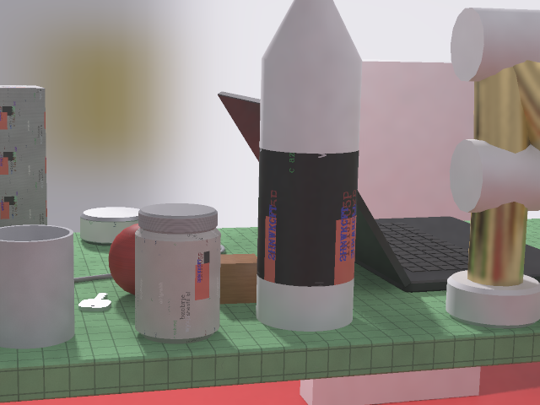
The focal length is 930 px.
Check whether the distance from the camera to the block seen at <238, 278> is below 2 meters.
Yes
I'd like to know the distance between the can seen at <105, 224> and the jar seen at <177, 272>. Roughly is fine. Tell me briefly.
Roughly 0.40 meters in a straight line.
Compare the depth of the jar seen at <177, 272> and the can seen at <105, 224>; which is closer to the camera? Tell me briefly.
the jar
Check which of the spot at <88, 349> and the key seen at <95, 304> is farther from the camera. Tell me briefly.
The more distant is the key seen at <95, 304>.
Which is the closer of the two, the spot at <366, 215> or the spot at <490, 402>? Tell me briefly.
The spot at <366, 215>, by the look of it.
